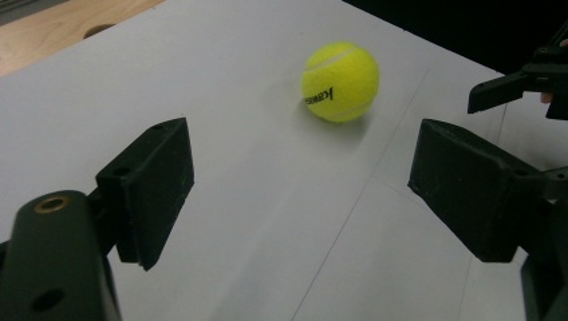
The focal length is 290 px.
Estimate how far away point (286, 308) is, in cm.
17.7
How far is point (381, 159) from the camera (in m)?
0.26
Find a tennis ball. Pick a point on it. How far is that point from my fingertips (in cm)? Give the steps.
Where the fingertips would meet: at (296, 147), depth ≈ 10.8 cm
Tennis ball: at (339, 75), depth ≈ 22.3 cm
Ahead = object depth − fingertip depth = 22.3 − 10.8 = 11.5 cm
Right of the fingertips ≈ 3.8 cm
Down from the fingertips ≈ -6.1 cm
Straight-line distance = √(ahead² + right² + down²) = √(11.5² + 3.8² + (-6.1)²) = 13.6 cm
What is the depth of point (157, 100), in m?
0.25
